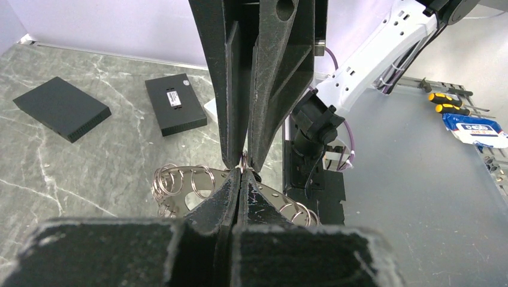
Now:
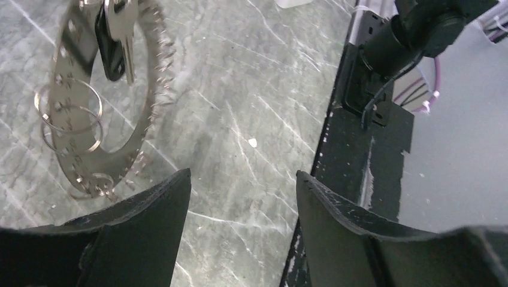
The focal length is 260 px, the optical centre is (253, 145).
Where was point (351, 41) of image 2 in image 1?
[286, 138]
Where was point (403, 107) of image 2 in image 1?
[333, 170]
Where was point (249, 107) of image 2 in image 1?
hidden
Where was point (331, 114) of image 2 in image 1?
[286, 194]
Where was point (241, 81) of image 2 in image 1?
hidden
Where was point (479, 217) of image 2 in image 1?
[407, 226]
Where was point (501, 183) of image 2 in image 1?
[418, 195]
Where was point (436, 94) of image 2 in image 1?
[352, 152]
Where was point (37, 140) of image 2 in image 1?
hidden
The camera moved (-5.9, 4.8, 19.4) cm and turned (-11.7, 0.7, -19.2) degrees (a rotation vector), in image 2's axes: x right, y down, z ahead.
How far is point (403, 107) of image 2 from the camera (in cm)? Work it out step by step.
Same point in image 1: (333, 170)
Lens distortion: small
With the camera's turn undone = (333, 170) rotated by (11.7, -0.7, 19.2) degrees = (325, 142)
Parallax in x = 325 - 403 = -78 px
Pixels from centre = 325 - 253 = 72 px
Depth = (focal length × move right - pixels from centre × move ahead) / parallax = (260 × (-5.9) - 72 × 19.4) / (-78) = (-1534 - 1396.8) / (-78) = -2930.8 / (-78) = 37.6 cm
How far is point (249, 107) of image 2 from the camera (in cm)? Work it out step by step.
Same point in image 1: hidden, so can't triangulate
Estimated depth ≈ 29.3 cm
